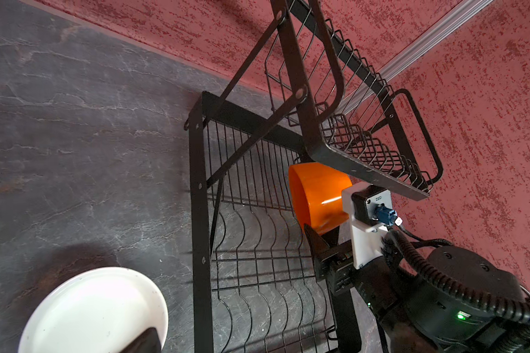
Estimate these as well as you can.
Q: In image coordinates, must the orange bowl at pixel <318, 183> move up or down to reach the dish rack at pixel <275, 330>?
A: down
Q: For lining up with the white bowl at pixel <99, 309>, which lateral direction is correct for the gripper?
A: left
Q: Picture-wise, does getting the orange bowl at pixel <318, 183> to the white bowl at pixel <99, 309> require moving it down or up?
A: down
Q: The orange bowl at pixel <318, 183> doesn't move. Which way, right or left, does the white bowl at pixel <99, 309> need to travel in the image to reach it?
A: right
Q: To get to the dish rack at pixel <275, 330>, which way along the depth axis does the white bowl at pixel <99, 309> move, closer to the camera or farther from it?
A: farther
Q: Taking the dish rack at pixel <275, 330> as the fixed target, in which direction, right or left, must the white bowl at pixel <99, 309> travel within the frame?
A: right
